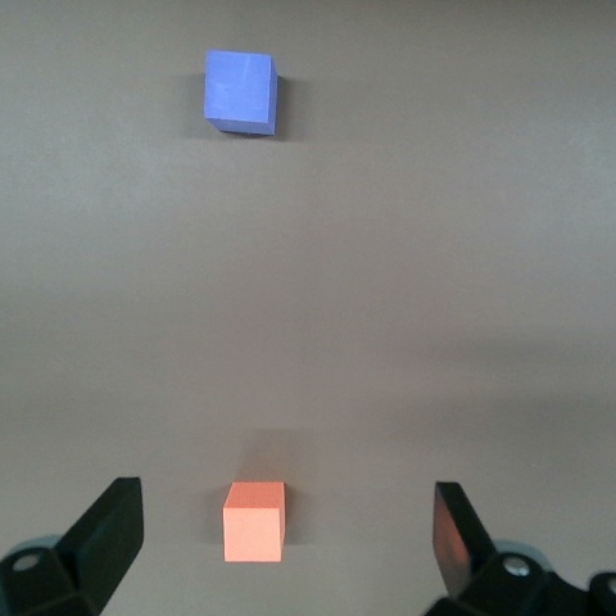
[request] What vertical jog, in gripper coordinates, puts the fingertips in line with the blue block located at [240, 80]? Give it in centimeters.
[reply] For the arm to point straight at the blue block located at [240, 80], its up/down shift in gripper coordinates is 23.6 centimeters up.
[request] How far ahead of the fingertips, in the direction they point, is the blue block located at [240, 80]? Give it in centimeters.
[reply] Approx. 32.3 centimeters.
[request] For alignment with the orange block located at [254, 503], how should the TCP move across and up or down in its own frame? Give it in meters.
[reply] In the gripper's own frame, pointing the fingers straight at the orange block located at [254, 503] calls for a shift of 0.063 meters left and 0.193 meters down.
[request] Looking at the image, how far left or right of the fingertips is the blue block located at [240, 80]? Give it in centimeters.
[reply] For the blue block located at [240, 80]: 6.4 centimeters left.
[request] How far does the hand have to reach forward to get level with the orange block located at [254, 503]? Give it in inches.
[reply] 14.0 inches more.
